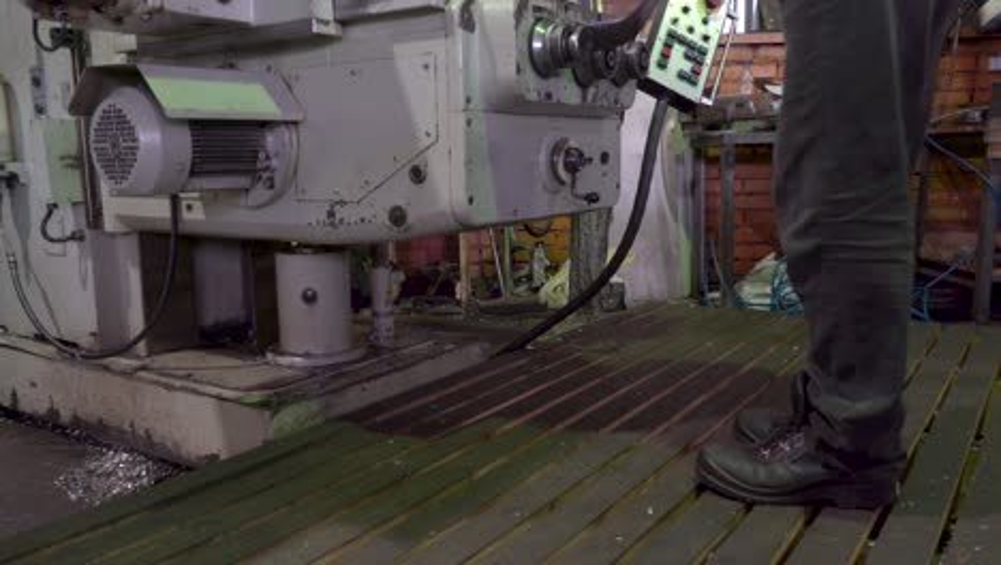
Estimate how far the work boot near [794, 474] lies from the boot sole near [813, 495] in the physical scene. Measure in metres. Digits only. 0.04
How far is the boot sole near [813, 495] from me, looking through this camera? Measure in metres. Digits only. 1.78
What's the overall length of the work boot near [794, 474]? Measure in metres. Digits only. 0.31
The boot sole near [813, 495] — how long is it? Measure in metres. Digits only. 0.30
What is the longest dimension of the electric motor near [182, 150]? Measure in metres. Digits only. 0.37
What is the true 3D distance from the electric motor near [182, 150] to the black hose near [621, 247]? Measure in metres. Digits only. 1.00
